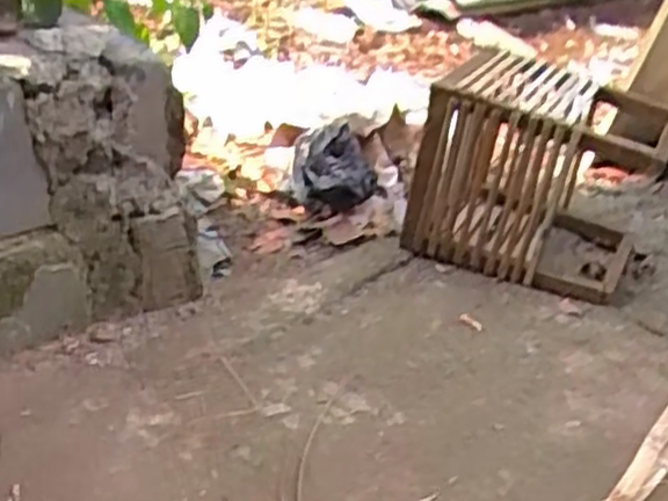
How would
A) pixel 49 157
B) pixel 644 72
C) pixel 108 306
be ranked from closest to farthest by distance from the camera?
pixel 49 157, pixel 108 306, pixel 644 72

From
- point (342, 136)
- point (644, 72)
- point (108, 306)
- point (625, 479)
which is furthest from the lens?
point (644, 72)

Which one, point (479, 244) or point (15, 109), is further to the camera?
point (479, 244)

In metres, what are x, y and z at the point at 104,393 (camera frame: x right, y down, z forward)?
(-0.286, 0.179, 1.093)

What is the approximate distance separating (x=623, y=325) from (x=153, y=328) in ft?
2.376

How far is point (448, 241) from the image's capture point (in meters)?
1.483

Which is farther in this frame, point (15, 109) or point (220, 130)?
point (220, 130)

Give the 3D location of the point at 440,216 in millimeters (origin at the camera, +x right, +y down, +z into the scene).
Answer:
(184, -59, 1490)

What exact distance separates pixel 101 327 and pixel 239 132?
0.730m

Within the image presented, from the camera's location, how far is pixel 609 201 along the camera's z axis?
1808mm

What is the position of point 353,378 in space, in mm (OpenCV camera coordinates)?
(26, 172, 1162)

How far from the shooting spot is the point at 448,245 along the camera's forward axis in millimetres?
1484

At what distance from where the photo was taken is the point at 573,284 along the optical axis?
142.6 cm

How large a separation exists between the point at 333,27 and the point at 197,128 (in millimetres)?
1162

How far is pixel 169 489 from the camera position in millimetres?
953

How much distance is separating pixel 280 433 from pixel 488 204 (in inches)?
23.83

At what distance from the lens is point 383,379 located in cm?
116.4

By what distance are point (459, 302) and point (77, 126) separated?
0.632 m

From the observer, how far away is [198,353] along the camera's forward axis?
1.186m

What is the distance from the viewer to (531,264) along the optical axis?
4.716 ft

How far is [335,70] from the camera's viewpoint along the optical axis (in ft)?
7.132

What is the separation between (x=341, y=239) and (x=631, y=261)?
20.66 inches

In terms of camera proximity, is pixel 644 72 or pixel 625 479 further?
pixel 644 72
